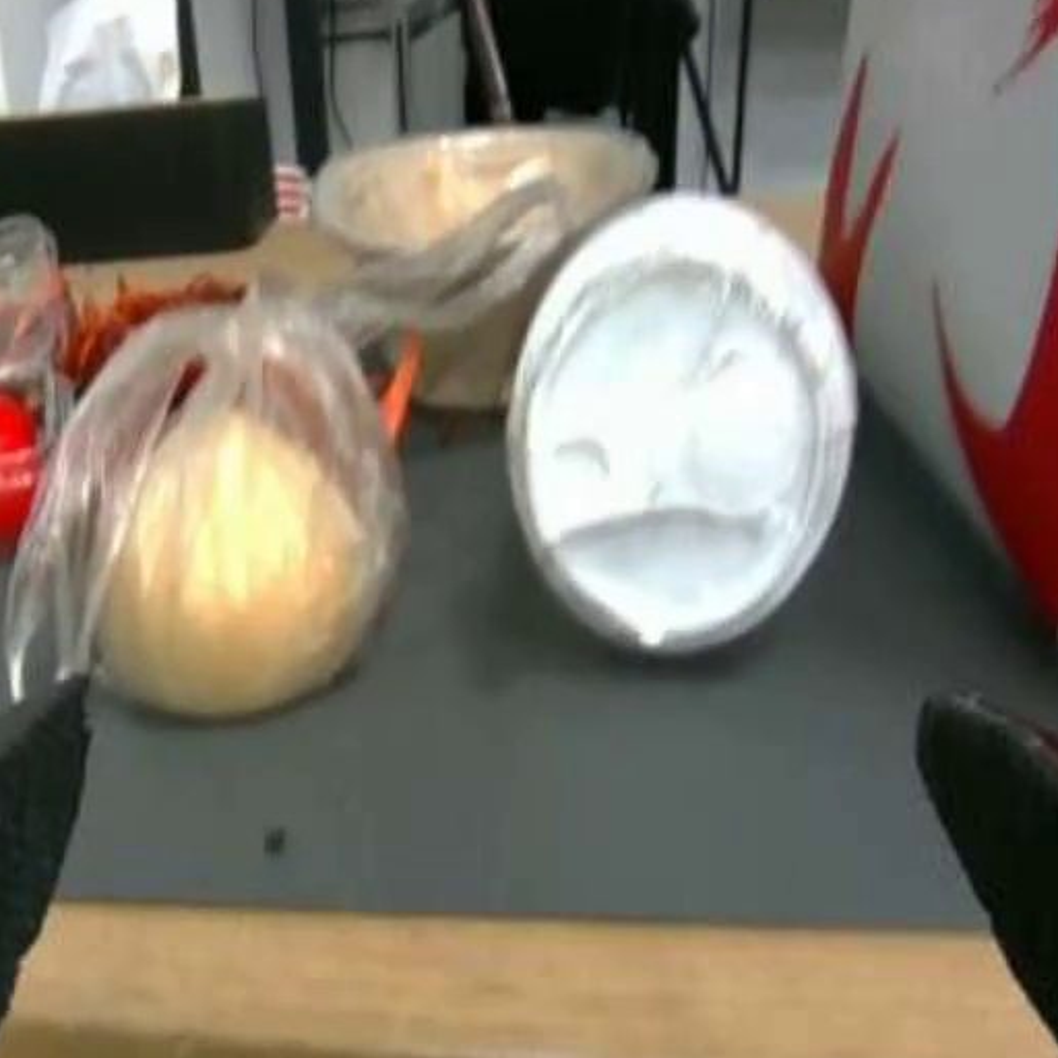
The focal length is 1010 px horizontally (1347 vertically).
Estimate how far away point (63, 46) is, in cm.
72.4
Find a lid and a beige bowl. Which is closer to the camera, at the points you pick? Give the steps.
Lid: at (682, 418), depth ≈ 24.8 cm
Beige bowl: at (387, 201), depth ≈ 49.0 cm
Compare the depths: 24.8 < 49.0
Closer to the camera: lid
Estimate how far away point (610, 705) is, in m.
0.267
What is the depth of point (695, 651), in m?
0.282
